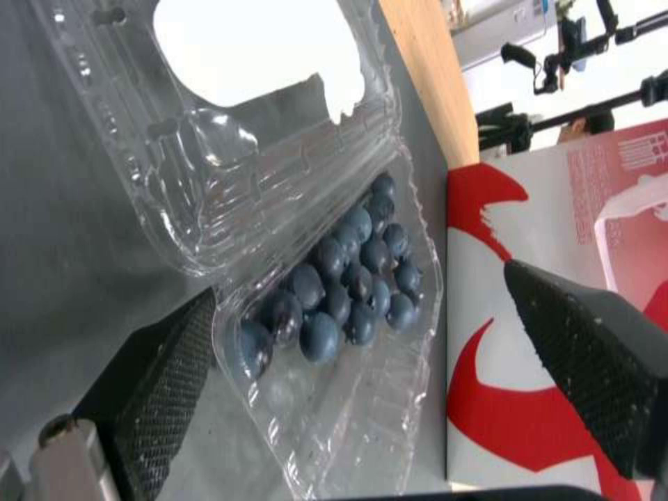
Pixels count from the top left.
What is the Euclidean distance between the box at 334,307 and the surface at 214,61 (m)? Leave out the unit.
0.102
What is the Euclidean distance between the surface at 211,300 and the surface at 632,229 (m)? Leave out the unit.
0.367
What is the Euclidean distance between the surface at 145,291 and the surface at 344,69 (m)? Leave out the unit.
0.189
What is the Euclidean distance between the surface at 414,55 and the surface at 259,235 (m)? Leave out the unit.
0.334
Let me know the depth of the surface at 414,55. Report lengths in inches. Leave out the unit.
16.1
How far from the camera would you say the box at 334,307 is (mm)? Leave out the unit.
172
